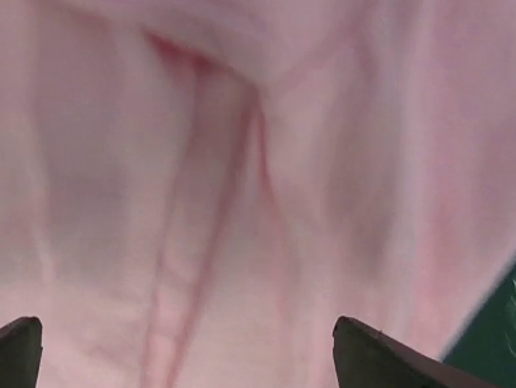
the pink cloth @ (187, 154) along-axis offset from the gripper tips: 0.039 metres
